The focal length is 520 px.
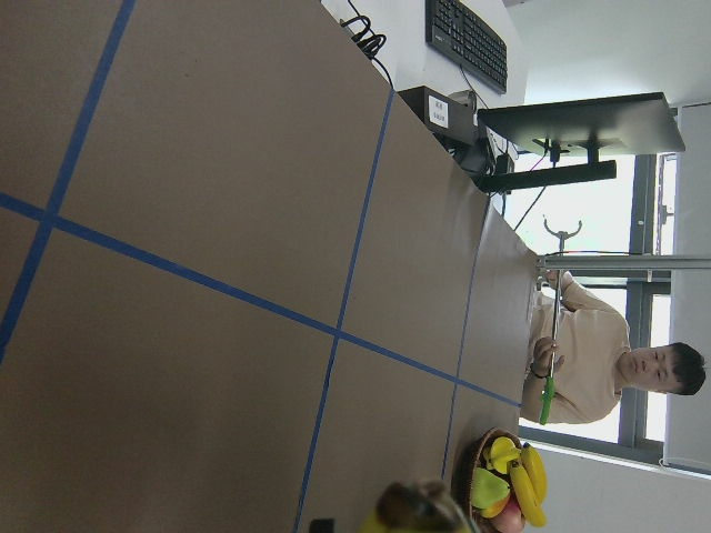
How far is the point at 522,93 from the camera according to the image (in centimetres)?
161.9

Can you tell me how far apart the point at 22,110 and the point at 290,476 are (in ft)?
1.588

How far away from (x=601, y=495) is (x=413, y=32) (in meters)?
1.959

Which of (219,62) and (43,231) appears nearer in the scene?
(43,231)

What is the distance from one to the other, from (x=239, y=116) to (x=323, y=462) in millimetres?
454

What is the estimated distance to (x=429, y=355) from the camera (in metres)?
0.926

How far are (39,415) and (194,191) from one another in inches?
9.54

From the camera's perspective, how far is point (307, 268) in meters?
0.660

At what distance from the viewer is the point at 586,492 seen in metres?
2.125

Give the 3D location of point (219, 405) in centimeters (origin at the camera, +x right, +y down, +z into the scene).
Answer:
(-14.5, 14.6, 55.0)

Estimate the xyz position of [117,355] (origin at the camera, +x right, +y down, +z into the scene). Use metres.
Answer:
(-0.212, 0.077, 0.458)

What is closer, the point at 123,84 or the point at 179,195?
the point at 123,84

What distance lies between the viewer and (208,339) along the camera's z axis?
0.537m

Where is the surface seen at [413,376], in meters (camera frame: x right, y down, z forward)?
(0.099, 0.185, 0.880)

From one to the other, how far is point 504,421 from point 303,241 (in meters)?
0.821

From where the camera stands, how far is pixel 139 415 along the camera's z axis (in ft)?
1.562

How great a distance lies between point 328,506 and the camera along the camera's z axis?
0.699 m

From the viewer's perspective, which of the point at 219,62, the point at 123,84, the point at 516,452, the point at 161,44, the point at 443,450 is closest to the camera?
the point at 123,84

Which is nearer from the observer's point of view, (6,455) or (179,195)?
(6,455)

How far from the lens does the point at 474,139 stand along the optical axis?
45.90 inches

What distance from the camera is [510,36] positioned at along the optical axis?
152.6cm

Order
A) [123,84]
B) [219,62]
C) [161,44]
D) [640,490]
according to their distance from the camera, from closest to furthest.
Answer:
[123,84], [161,44], [219,62], [640,490]

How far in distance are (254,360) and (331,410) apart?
165 millimetres
